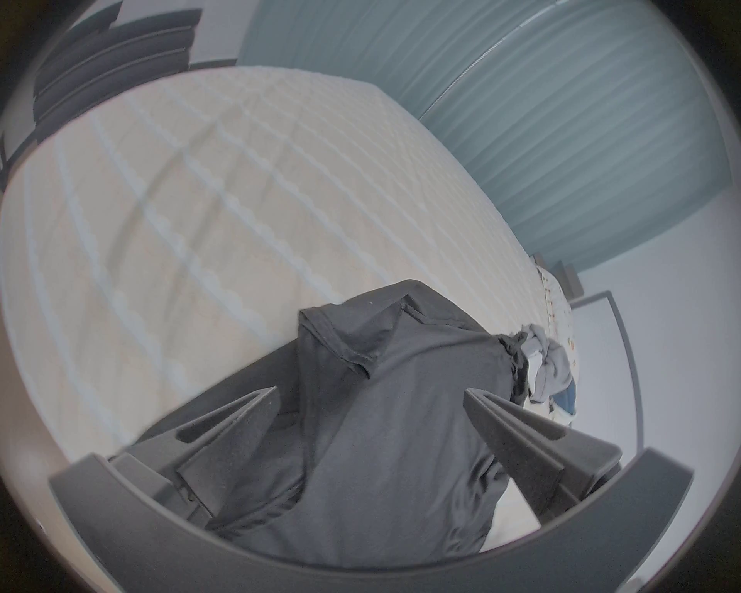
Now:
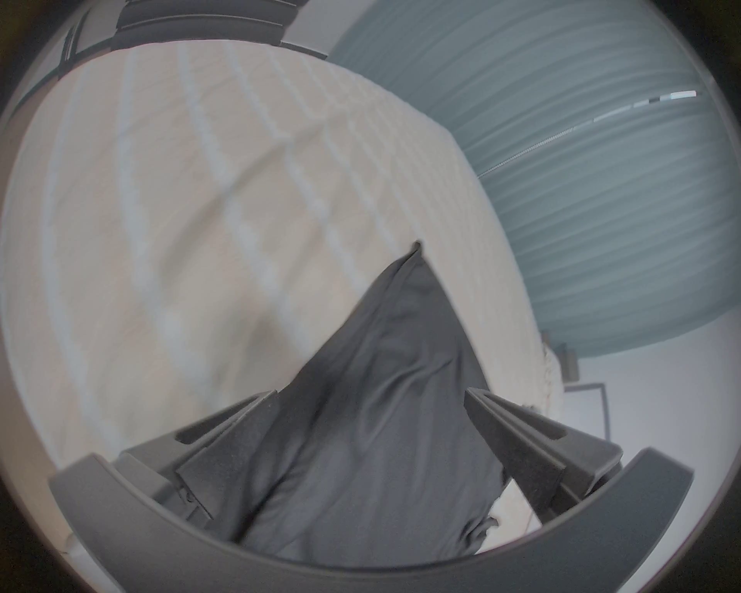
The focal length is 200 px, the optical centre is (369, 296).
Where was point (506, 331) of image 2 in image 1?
[476, 251]
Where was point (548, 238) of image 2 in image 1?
[510, 158]
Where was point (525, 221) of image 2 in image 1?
[481, 147]
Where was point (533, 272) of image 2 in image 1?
[506, 196]
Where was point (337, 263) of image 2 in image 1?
[237, 219]
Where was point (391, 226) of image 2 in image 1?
[293, 177]
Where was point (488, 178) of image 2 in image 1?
[431, 116]
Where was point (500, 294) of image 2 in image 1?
[459, 217]
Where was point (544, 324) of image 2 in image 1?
[533, 245]
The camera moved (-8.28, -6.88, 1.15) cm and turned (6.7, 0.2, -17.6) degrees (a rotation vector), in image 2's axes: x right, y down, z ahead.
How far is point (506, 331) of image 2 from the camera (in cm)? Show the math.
Match in image 1: (476, 251)
Lens distortion: too large to triangulate
Depth ~ 49.0 cm
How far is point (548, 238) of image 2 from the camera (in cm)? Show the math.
Match in image 1: (510, 158)
Lens distortion: too large to triangulate
Depth ~ 99.6 cm
